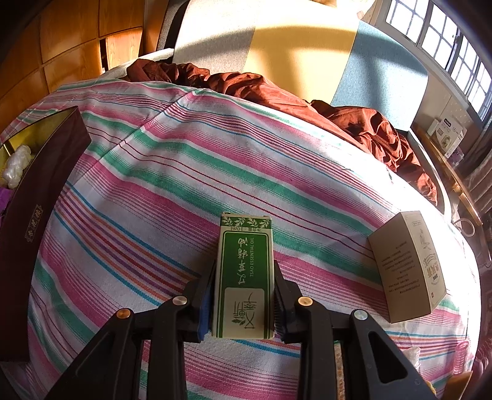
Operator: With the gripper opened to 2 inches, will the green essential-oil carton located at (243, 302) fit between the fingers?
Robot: Yes.
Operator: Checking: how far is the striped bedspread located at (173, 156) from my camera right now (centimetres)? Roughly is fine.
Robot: 17 centimetres.
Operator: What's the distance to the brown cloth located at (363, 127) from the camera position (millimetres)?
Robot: 320 millimetres.
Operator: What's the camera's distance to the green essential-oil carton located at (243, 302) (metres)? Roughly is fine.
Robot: 0.09 metres.
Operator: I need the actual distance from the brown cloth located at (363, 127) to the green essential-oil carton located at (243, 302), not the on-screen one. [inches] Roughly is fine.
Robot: 17 inches.
